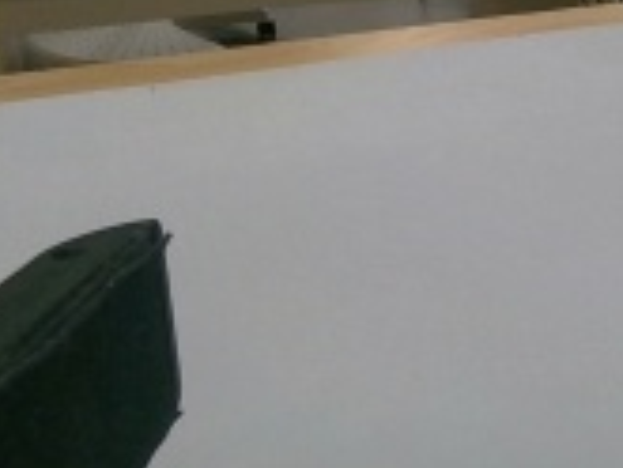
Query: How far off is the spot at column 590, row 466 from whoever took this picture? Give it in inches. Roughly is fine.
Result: The camera is 8 in from the spot at column 590, row 466.
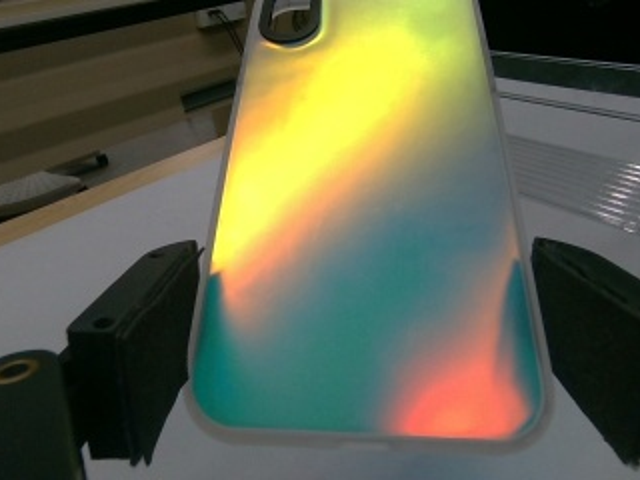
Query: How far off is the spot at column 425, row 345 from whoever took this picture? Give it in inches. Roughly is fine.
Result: The camera is 3 in from the spot at column 425, row 345.
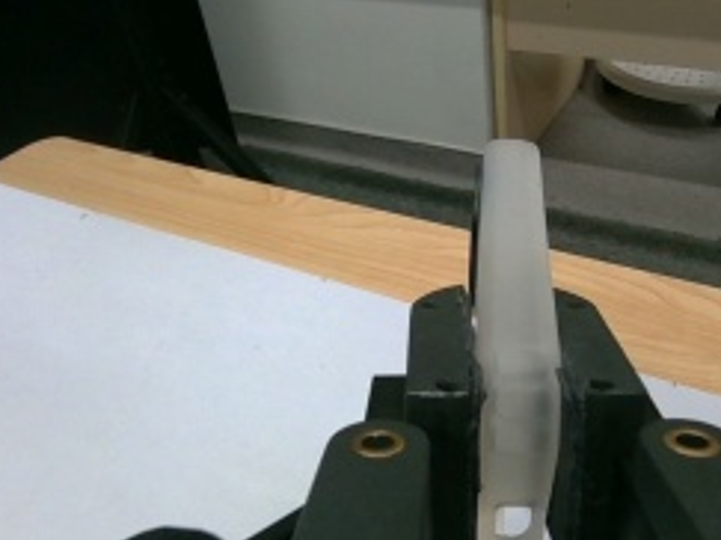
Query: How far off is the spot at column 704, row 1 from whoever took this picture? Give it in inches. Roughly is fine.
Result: The camera is 42 in from the spot at column 704, row 1.
